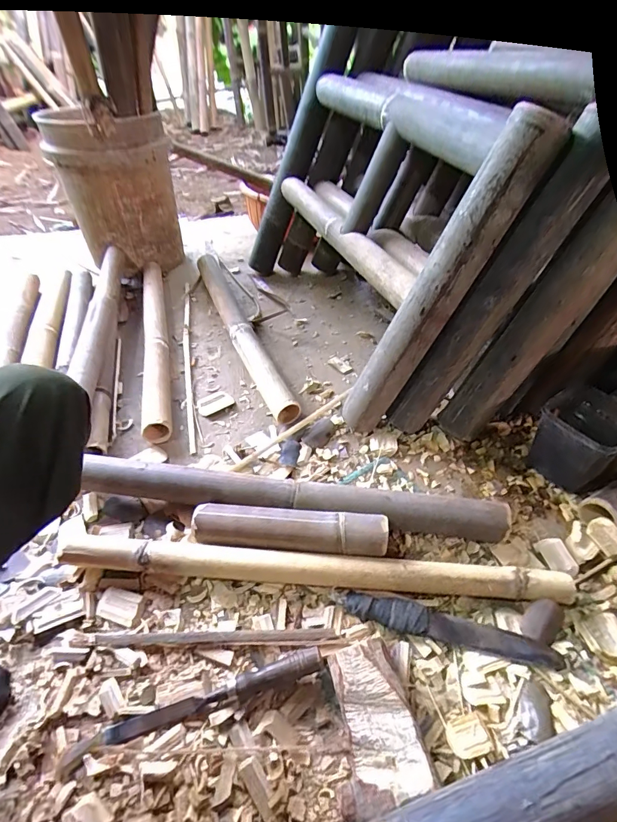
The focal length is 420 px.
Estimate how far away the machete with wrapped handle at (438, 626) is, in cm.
51.9
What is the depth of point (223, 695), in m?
0.455
